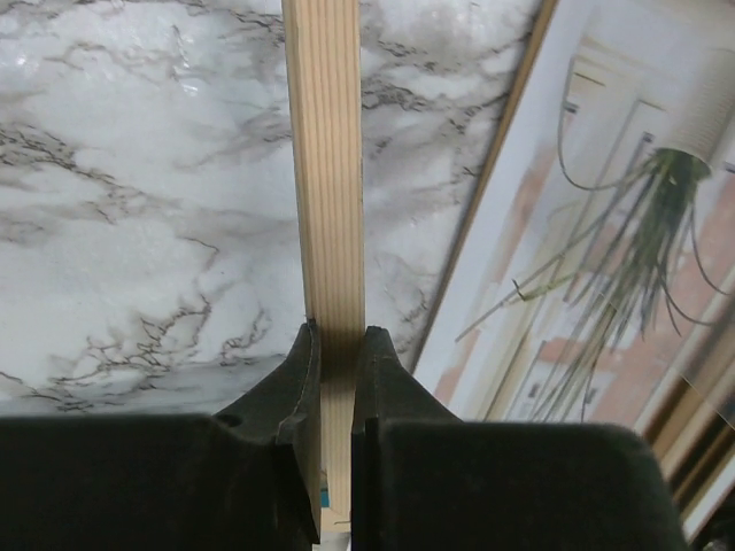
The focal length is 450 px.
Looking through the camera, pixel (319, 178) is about 0.12 m away.
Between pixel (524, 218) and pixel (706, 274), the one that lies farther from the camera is pixel (706, 274).
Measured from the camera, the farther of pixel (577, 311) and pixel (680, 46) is pixel (577, 311).
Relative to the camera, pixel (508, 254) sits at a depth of 0.22 m.
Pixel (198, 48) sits 0.16 m from the camera.
